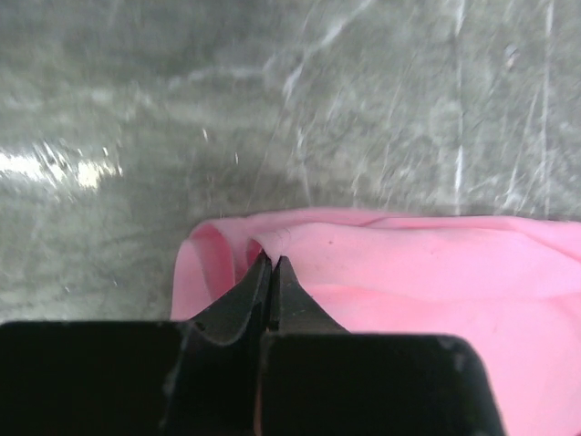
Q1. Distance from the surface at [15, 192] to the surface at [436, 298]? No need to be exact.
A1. 257 millimeters

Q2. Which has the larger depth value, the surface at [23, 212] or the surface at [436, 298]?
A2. the surface at [436, 298]

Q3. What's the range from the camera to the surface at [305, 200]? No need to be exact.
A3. 216 millimeters

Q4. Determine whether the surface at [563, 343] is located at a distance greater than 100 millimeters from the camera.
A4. yes

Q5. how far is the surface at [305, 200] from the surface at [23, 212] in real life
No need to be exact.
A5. 142 millimeters

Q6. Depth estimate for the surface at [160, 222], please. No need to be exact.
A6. 185 millimeters

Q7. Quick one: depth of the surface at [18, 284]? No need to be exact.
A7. 162 millimeters

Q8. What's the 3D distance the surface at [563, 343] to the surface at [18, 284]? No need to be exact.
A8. 428 millimeters

